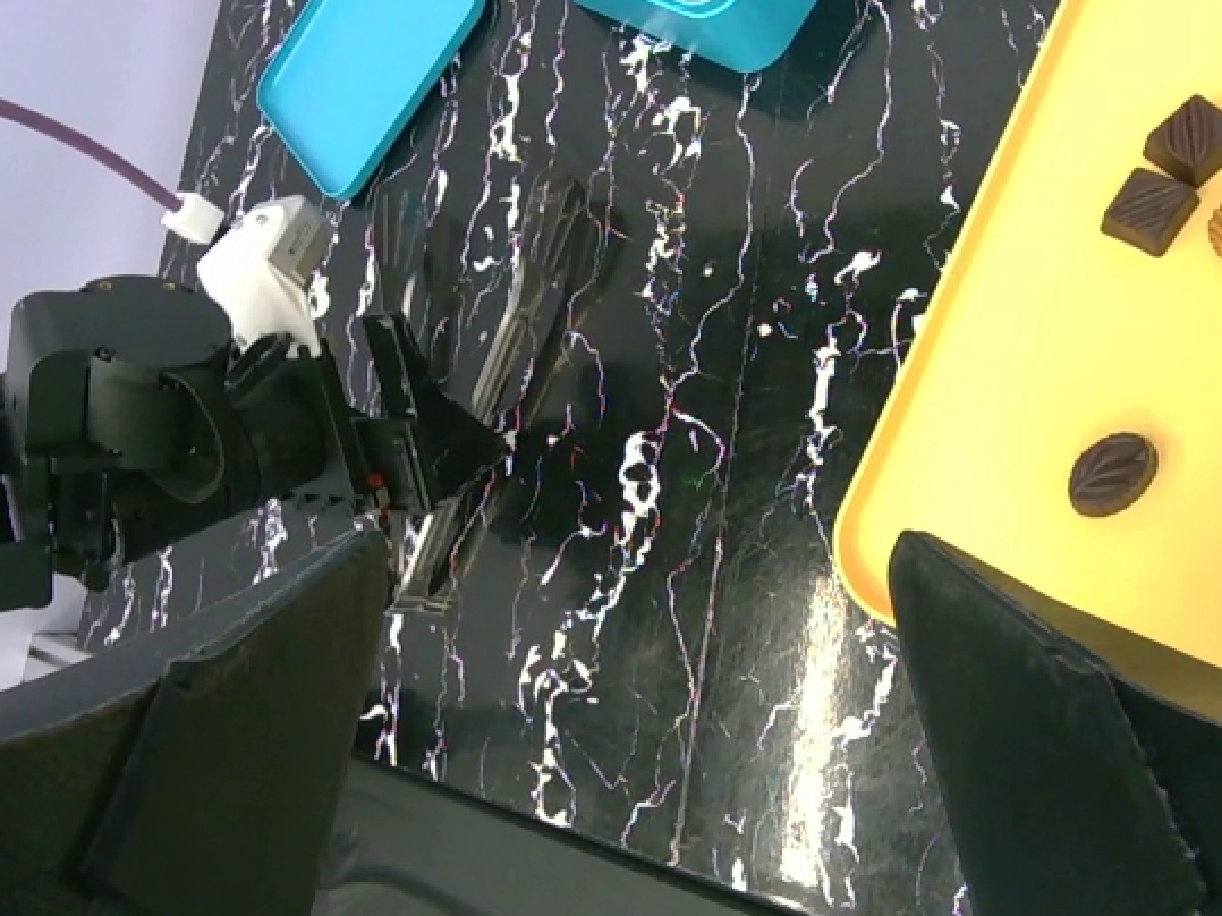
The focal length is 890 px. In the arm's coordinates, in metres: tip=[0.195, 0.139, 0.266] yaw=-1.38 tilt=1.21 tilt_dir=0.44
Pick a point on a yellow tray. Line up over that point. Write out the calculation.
Yellow tray: pixel (1062, 338)
Spot straight below the gripper: (992, 625)
Error right in the image ~ 0.040 m
Error up in the image ~ 0.111 m
Image right, in the arm's axes = (cos(yaw), sin(yaw)) = (cos(-1.38), sin(-1.38)) = (0.190, -0.982)
Image up, in the arm's axes = (-sin(yaw), cos(yaw)) = (0.982, 0.190)
Move = error right * image right + error up * image up = 0.040 * (0.190, -0.982) + 0.111 * (0.982, 0.190) = (0.117, -0.018) m
New position = tip + move = (0.195, 0.139) + (0.117, -0.018) = (0.312, 0.121) m
Distance to move = sqrt(0.117**2 + (-0.018)**2) = 0.118 m
Lined up already (within 0.02 m)? 0.118 >= 0.02, so no
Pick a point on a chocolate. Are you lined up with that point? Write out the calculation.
Chocolate: pixel (1198, 139)
Spot straight below the gripper: (992, 625)
Error right in the image ~ 0.098 m
Error up in the image ~ 0.175 m
Image right, in the arm's axes = (cos(yaw), sin(yaw)) = (cos(-1.38), sin(-1.38)) = (0.190, -0.982)
Image up, in the arm's axes = (-sin(yaw), cos(yaw)) = (0.982, 0.190)
Move = error right * image right + error up * image up = 0.098 * (0.190, -0.982) + 0.175 * (0.982, 0.190) = (0.190, -0.063) m
New position = tip + move = (0.195, 0.139) + (0.190, -0.063) = (0.385, 0.076) m
Distance to move = sqrt(0.190**2 + (-0.063)**2) = 0.200 m
Lined up (within 0.02 m)? 0.200 >= 0.02, so no
